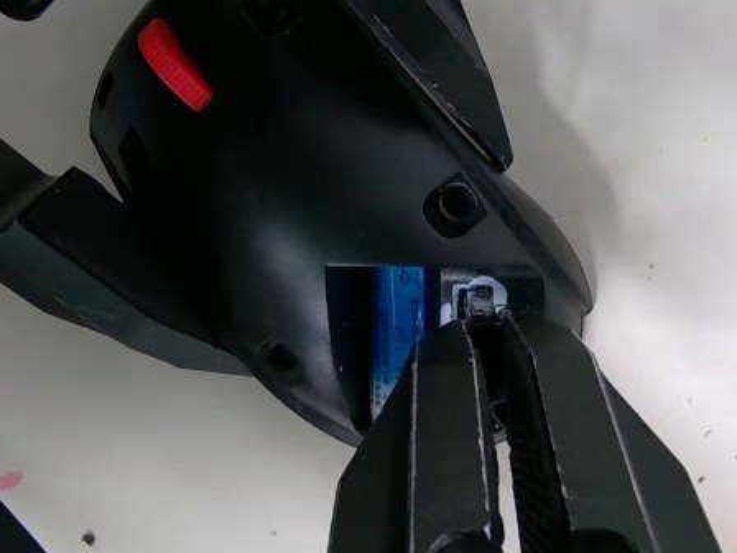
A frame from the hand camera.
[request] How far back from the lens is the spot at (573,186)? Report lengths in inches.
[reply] 4.9 in
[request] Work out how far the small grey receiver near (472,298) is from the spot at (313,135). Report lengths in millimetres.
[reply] 37 mm
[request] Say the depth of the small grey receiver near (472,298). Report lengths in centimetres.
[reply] 10.6 cm
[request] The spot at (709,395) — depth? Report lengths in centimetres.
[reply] 12.4 cm
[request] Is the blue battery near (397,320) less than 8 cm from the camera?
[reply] no
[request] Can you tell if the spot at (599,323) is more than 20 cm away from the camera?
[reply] no
